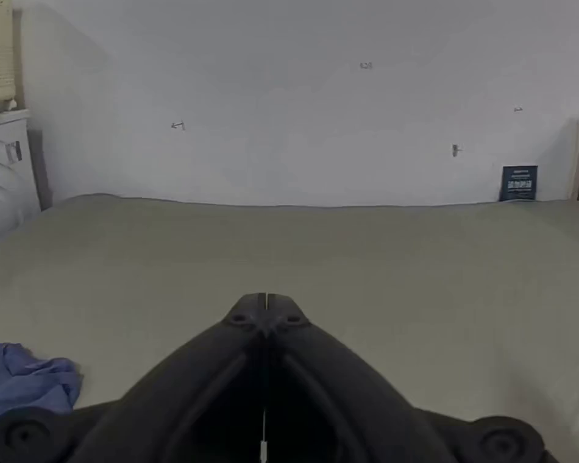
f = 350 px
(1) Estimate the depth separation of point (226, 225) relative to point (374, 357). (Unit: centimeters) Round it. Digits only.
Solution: 46
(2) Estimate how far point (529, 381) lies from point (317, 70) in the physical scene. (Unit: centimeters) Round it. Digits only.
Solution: 100
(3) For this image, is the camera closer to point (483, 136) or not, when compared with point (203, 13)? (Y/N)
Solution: N
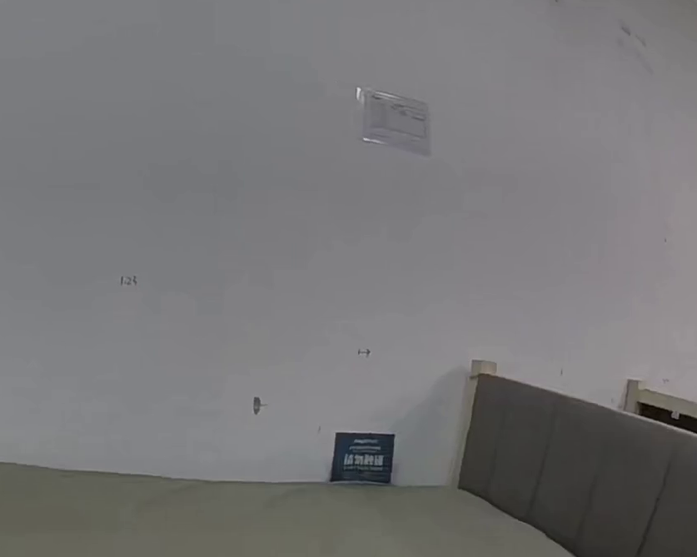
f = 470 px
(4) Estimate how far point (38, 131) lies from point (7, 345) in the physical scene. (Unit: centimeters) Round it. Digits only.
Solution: 55
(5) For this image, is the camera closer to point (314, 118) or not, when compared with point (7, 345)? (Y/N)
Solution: N
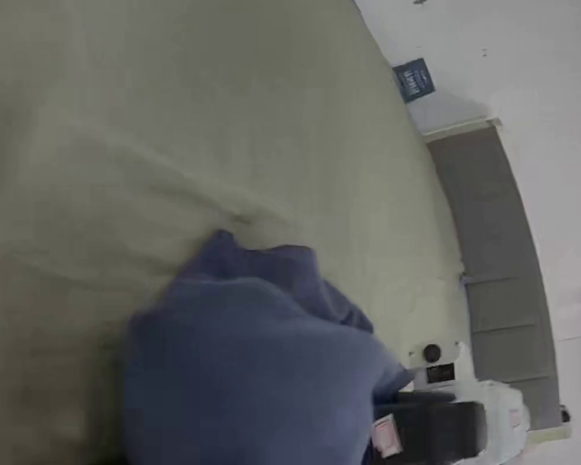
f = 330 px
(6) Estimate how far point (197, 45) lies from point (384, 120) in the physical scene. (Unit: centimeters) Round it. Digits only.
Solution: 43
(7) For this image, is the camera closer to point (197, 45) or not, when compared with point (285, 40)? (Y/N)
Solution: Y
